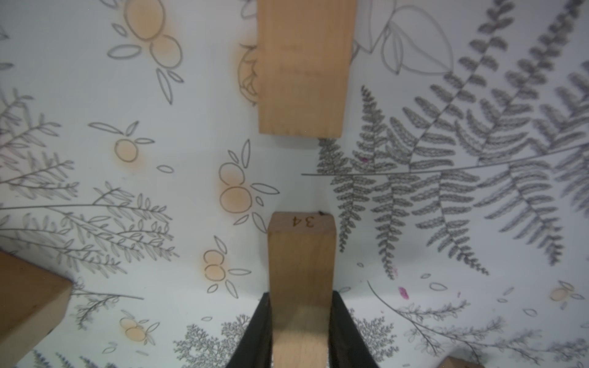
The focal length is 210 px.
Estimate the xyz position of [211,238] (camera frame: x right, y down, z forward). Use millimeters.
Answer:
(-38, 21, 90)

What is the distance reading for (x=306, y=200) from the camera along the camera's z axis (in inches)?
3.28

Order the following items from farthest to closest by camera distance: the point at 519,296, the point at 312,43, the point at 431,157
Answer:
1. the point at 519,296
2. the point at 431,157
3. the point at 312,43

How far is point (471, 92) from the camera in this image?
70 millimetres

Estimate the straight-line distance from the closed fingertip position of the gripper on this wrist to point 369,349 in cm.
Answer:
5.4

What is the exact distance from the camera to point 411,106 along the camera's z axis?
72mm

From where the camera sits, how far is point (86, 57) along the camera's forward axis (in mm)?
67

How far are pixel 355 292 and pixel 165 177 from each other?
0.316 ft

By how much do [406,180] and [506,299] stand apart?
8.2 centimetres

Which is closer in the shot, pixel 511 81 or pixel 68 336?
pixel 511 81

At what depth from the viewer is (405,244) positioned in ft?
0.295

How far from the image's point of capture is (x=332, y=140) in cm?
7.5

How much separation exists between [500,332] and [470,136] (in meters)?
0.104

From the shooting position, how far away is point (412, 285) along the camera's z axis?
98 millimetres

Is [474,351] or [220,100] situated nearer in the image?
[220,100]

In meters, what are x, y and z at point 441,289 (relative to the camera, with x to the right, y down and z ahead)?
(0.069, 0.047, 0.098)

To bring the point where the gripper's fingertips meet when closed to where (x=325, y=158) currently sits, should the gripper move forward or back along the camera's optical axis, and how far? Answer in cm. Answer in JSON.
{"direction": "back", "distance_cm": 1.8}

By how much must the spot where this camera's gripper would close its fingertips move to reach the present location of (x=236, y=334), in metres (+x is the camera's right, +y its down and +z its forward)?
(-0.033, 0.023, 0.014)

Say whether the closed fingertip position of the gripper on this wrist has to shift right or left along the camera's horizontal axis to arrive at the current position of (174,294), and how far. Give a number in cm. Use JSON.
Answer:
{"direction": "left", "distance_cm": 6.1}

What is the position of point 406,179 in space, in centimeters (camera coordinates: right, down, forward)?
(4.2, -0.2, 8.0)

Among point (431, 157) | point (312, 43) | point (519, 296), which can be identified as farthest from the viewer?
point (519, 296)

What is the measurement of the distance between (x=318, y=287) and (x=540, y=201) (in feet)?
0.313

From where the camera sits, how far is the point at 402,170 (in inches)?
3.11

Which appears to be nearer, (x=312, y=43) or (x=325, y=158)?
(x=312, y=43)

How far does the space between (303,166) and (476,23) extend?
0.223 ft

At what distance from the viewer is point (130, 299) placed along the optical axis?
102 mm

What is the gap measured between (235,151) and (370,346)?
0.386ft
